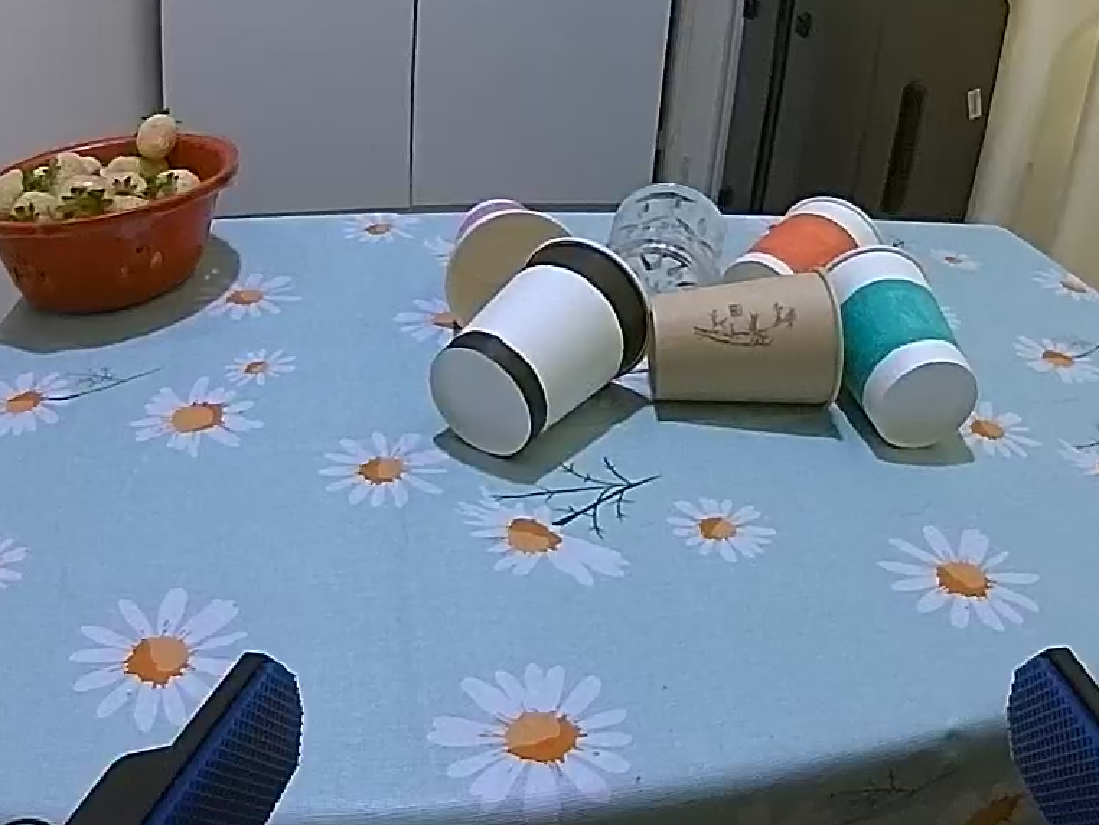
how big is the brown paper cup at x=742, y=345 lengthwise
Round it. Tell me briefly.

Approximately 3 inches.

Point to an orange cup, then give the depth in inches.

x=806, y=238, 20 inches

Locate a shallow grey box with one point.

The camera can't see the shallow grey box from here.

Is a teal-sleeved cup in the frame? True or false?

true

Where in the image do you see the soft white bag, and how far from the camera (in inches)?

I can't spot any soft white bag.

